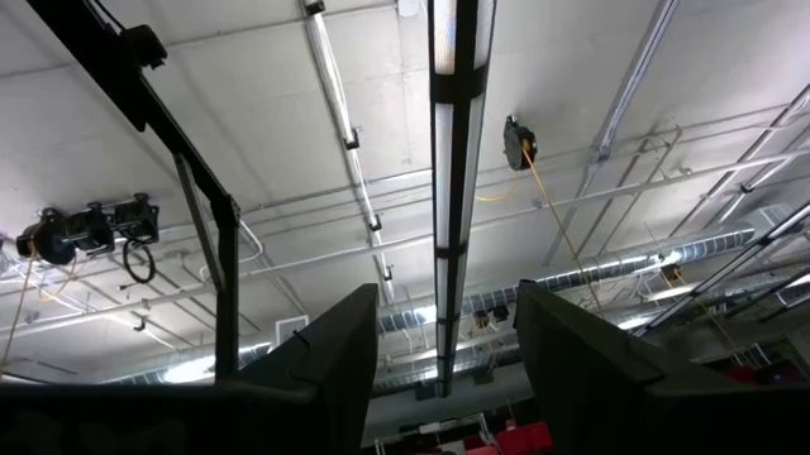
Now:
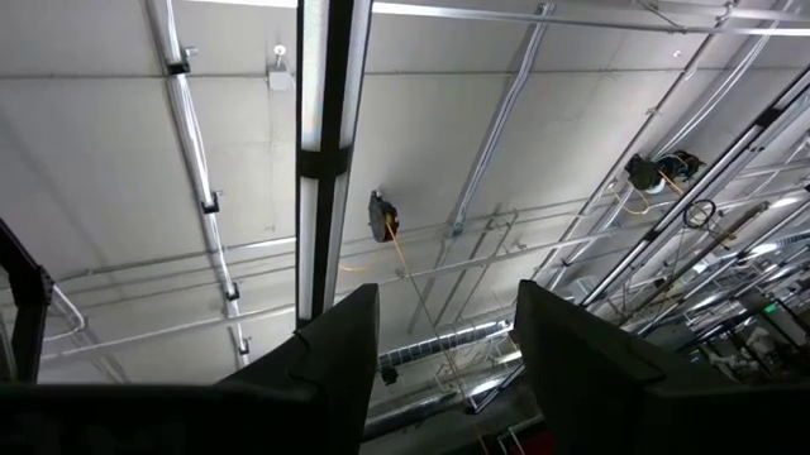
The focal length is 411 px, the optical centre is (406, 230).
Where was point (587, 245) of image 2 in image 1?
[780, 166]
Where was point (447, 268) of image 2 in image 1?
[589, 197]
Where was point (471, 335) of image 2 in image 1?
[616, 269]
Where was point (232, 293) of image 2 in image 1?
[374, 224]
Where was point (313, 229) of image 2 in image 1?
[448, 157]
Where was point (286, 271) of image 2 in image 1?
[424, 202]
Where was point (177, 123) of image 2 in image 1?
[318, 64]
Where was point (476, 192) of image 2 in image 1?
[629, 109]
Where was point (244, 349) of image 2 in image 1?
[388, 275]
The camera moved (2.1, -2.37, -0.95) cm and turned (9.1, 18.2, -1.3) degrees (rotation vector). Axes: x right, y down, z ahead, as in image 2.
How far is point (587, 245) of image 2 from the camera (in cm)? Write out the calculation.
In image 1: (780, 166)
Lens distortion: small
With the camera's turn undone = (780, 166) rotated by (-9.1, -18.2, 1.3) degrees = (588, 244)
Disparity in x = 588 - 587 = 1 px, too small to triangulate
Estimated depth ≈ 410.9 cm
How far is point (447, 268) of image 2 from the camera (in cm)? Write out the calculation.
In image 1: (589, 197)
Lens distortion: small
With the camera's turn undone = (589, 197) rotated by (-9.1, -18.2, 1.3) degrees = (448, 265)
Disparity in y = 265 - 268 = -3 px, too small to triangulate
Estimated depth ≈ 338.5 cm
